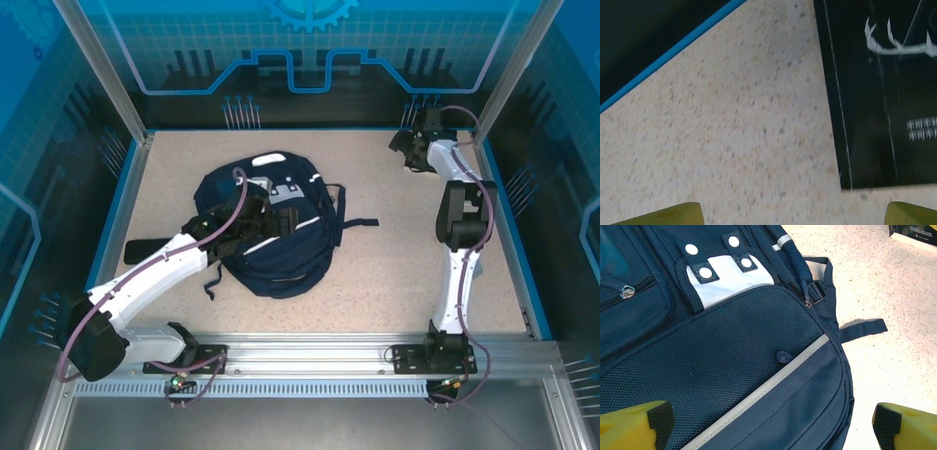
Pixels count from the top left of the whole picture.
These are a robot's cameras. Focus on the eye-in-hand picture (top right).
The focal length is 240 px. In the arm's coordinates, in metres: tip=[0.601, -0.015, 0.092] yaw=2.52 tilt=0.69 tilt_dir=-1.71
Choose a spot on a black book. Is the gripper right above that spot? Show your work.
Black book: pixel (898, 82)
Where the gripper would land: (831, 191)
Error right in the image: about 0.045 m
Error up in the image: about 0.068 m
Image right, in the arm's axes = (cos(yaw), sin(yaw)) = (cos(2.52), sin(2.52)) = (-0.813, 0.582)
Image up, in the arm's axes = (-sin(yaw), cos(yaw)) = (-0.582, -0.813)
Move = error right * image right + error up * image up = 0.045 * (-0.813, 0.582) + 0.068 * (-0.582, -0.813) = (-0.076, -0.029) m
New position = tip + move = (0.601, -0.015) + (-0.076, -0.029) = (0.525, -0.044) m
Distance to move = sqrt((-0.076)^2 + (-0.029)^2) = 0.081 m
Lined up (within 0.02 m)? 0.081 >= 0.02, so no
